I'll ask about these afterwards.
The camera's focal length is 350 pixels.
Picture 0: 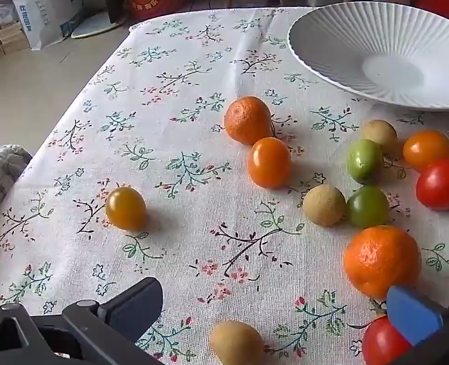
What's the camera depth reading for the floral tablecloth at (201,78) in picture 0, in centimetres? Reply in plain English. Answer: In camera coordinates, the floral tablecloth at (201,78) in picture 0 has a depth of 34.8 cm.
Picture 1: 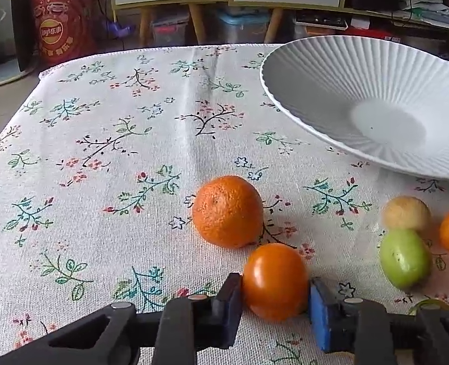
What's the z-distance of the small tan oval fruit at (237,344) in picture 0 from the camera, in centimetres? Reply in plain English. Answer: The estimated depth of the small tan oval fruit at (237,344) in picture 0 from the camera is 15.7 cm.
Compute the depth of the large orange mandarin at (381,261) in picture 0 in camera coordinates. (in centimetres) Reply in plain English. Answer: In camera coordinates, the large orange mandarin at (381,261) in picture 0 has a depth of 15.8 cm.
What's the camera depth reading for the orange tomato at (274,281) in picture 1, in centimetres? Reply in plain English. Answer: The camera sees the orange tomato at (274,281) in picture 1 at a depth of 14.1 cm.
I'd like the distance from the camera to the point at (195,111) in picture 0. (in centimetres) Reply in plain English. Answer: The point at (195,111) in picture 0 has a depth from the camera of 31.4 cm.
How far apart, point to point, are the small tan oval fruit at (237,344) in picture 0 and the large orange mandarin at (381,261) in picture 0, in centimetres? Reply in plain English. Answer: Measured in 3D, the distance from the small tan oval fruit at (237,344) in picture 0 to the large orange mandarin at (381,261) in picture 0 is 8.2 cm.
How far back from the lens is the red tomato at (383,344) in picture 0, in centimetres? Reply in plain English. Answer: Along the camera's viewing axis, the red tomato at (383,344) in picture 0 is 13.7 cm out.
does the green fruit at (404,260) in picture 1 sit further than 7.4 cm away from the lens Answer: yes
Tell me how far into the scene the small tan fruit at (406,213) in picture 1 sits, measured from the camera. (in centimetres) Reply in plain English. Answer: By my estimate, the small tan fruit at (406,213) in picture 1 is 17.2 cm from the camera.
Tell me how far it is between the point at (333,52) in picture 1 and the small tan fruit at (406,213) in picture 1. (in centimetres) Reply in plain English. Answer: Straight-line distance, the point at (333,52) in picture 1 to the small tan fruit at (406,213) in picture 1: 18.8 cm.
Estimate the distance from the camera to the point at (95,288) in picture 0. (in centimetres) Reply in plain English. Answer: By my estimate, the point at (95,288) in picture 0 is 21.2 cm from the camera.
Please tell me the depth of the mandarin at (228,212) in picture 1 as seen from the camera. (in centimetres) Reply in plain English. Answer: From where the picture was taken, the mandarin at (228,212) in picture 1 is about 16.7 cm away.
